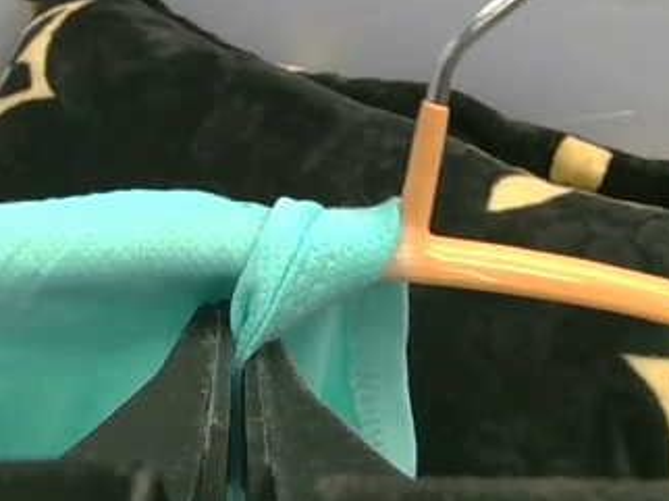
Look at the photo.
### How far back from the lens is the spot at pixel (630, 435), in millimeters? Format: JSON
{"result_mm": 419}

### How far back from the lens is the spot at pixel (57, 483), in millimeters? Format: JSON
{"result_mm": 33}

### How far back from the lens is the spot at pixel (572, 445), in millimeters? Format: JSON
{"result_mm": 417}

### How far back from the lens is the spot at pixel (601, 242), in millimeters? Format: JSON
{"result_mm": 465}

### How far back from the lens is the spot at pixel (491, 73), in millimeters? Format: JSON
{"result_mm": 605}

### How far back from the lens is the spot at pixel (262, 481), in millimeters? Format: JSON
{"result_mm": 75}

